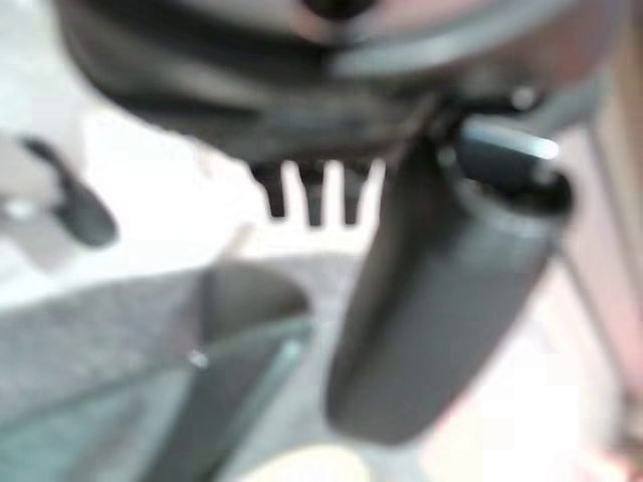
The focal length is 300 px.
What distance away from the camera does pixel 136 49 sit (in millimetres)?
37

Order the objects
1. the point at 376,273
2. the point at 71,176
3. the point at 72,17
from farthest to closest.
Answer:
the point at 71,176 → the point at 376,273 → the point at 72,17

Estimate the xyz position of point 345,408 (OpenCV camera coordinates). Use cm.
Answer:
(0.3, 4.0, 7.9)

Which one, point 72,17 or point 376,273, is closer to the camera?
point 72,17

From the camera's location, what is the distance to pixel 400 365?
6.3 centimetres

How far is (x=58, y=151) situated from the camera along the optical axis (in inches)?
16.19

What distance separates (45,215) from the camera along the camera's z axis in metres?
0.41

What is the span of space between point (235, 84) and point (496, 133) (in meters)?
0.04

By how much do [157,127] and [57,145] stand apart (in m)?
0.52

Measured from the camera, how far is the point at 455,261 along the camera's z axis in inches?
1.75

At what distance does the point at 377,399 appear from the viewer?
0.239 ft

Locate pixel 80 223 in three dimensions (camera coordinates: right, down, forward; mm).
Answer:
(-354, -41, 423)

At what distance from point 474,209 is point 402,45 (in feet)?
0.07

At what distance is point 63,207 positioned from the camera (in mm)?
412

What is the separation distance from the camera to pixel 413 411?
0.242 ft

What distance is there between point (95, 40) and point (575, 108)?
69 mm

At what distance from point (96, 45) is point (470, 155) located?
0.169 feet

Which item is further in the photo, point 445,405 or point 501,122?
point 445,405

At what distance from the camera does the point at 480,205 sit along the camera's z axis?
0.137 ft

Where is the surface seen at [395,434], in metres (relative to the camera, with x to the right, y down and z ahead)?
(0.017, 0.050, 0.084)

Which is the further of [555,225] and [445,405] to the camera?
[445,405]

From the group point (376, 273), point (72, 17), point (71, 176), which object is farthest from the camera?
point (71, 176)

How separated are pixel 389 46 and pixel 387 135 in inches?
0.57
